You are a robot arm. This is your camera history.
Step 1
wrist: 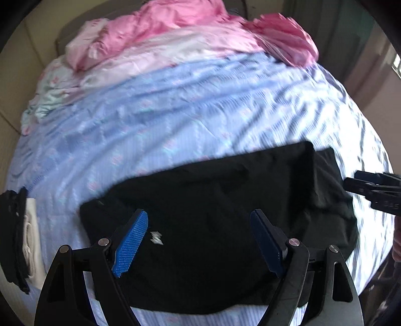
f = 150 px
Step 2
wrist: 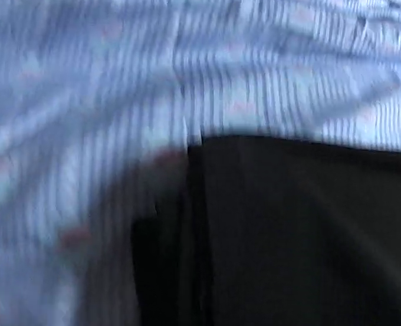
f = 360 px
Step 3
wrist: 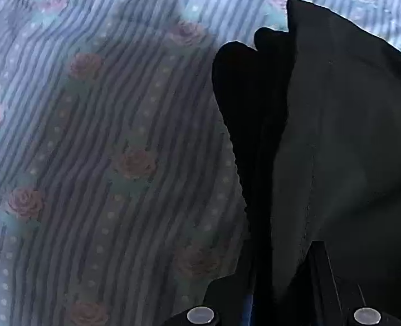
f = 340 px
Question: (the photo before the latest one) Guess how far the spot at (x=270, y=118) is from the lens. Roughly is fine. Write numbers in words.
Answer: Twenty-five centimetres

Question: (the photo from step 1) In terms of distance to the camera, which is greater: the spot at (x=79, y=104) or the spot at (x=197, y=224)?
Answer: The spot at (x=79, y=104)

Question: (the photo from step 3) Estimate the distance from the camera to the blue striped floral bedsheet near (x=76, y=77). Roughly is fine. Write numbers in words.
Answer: Nineteen centimetres

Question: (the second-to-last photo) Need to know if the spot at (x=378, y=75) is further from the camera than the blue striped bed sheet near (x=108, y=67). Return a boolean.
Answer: True

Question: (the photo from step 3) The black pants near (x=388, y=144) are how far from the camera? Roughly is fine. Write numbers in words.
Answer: Fourteen centimetres

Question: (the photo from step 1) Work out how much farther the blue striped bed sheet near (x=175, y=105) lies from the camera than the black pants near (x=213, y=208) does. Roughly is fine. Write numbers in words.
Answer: Seven centimetres

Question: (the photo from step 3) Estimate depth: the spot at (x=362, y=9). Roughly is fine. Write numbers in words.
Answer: Twenty-one centimetres

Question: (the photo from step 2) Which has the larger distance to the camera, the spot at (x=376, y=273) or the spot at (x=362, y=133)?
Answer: The spot at (x=362, y=133)

